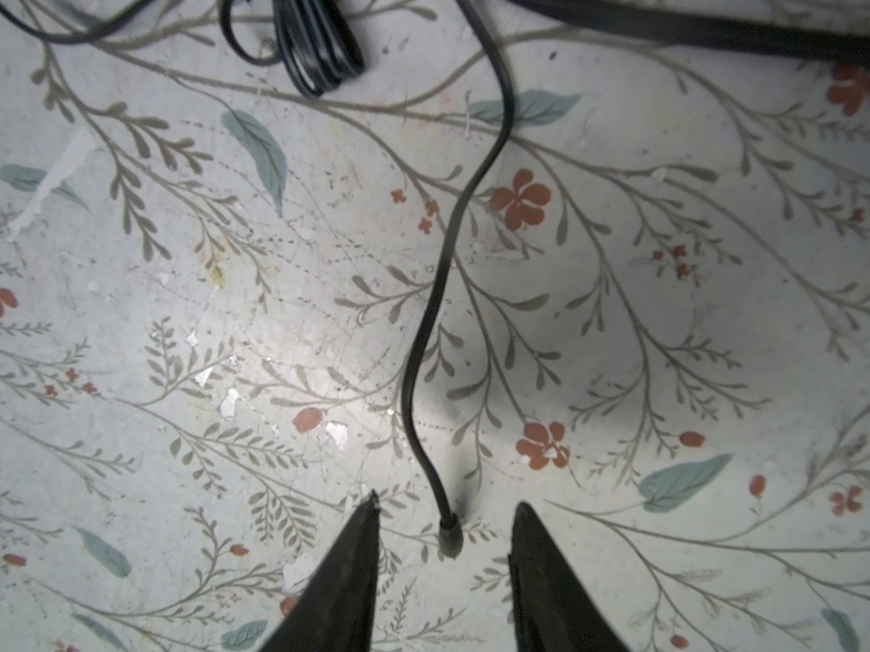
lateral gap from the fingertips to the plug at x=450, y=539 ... 3 millimetres right
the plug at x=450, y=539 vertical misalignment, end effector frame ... 42 millimetres down
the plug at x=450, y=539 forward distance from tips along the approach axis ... 24 millimetres
